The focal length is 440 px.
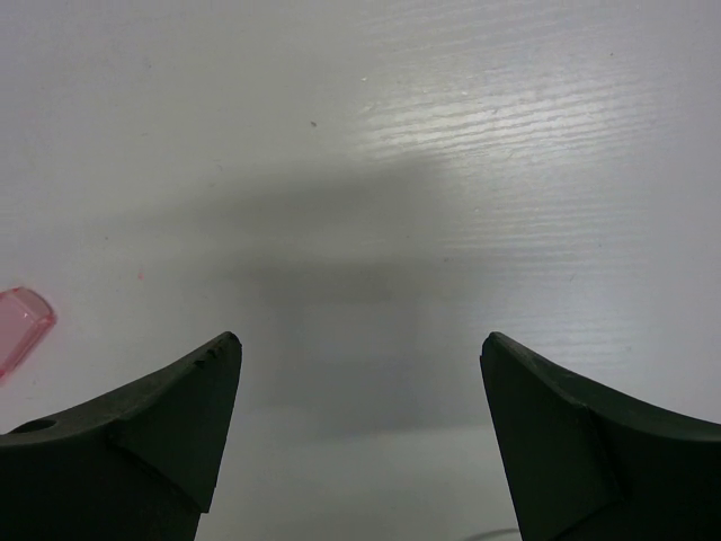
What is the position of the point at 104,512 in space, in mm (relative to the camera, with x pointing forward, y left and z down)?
(71, 42, 39)

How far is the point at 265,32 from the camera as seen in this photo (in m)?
0.188

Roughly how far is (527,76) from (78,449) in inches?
7.61

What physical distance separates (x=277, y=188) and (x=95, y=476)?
15.1cm

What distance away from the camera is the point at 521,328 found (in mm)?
206

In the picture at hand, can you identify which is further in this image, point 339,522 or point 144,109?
point 339,522

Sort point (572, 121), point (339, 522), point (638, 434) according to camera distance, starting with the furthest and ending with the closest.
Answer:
1. point (339, 522)
2. point (572, 121)
3. point (638, 434)

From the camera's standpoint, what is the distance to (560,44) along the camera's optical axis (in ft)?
0.583

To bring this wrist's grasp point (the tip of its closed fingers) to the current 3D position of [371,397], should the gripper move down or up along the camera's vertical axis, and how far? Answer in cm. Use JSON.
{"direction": "down", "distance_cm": 3.9}

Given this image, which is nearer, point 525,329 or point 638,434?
point 638,434

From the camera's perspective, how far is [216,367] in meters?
0.124

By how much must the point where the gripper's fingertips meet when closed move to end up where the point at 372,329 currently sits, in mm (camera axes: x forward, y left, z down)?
(65, -6, 4)

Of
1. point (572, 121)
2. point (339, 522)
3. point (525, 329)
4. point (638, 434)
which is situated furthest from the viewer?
point (339, 522)

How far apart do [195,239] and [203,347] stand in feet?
0.325

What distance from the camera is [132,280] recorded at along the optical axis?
0.721 ft

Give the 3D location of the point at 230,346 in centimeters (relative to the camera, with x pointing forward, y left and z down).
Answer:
(13.7, 4.1, 2.3)

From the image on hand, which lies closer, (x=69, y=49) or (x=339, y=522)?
(x=69, y=49)

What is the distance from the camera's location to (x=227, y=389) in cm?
13.3

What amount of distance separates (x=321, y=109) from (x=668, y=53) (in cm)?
14.3

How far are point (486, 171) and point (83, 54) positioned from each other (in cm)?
18.7

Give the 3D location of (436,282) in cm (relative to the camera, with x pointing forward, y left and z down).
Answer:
(20.5, -3.4, 0.4)

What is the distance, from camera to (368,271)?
0.679ft

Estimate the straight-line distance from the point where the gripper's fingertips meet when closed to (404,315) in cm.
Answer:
6.5

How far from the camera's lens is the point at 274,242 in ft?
0.683

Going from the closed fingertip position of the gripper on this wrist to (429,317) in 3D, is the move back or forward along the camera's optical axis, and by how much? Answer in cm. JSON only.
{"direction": "forward", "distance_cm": 6.0}

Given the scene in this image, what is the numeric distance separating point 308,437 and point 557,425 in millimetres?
165

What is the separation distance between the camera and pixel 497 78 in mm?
183
